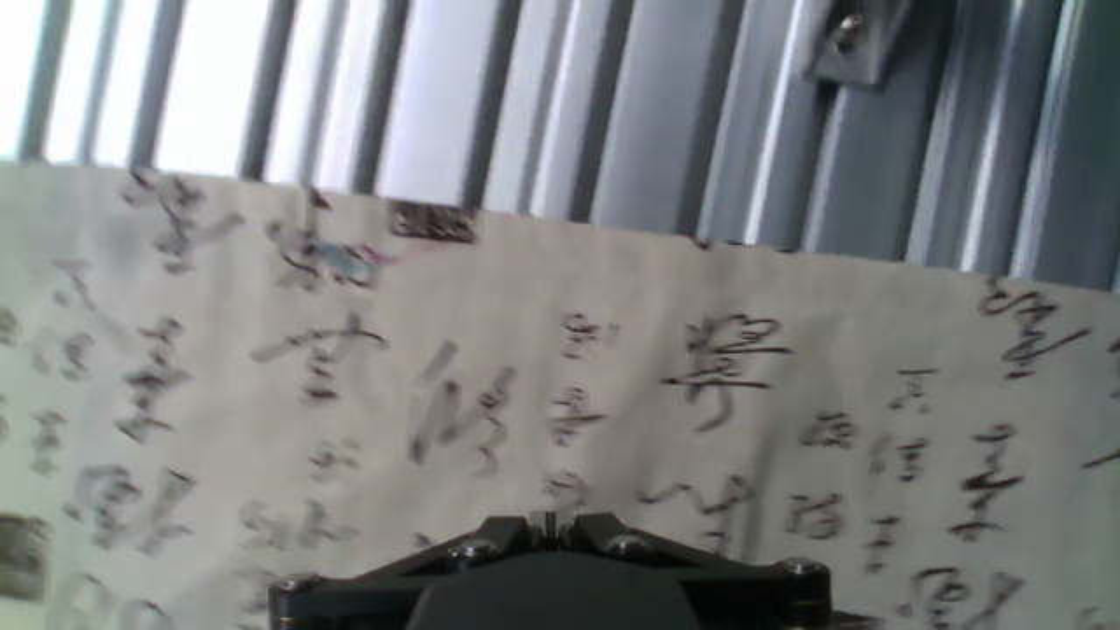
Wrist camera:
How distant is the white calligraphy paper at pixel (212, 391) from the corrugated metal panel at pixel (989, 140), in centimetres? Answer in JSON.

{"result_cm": 29.6}

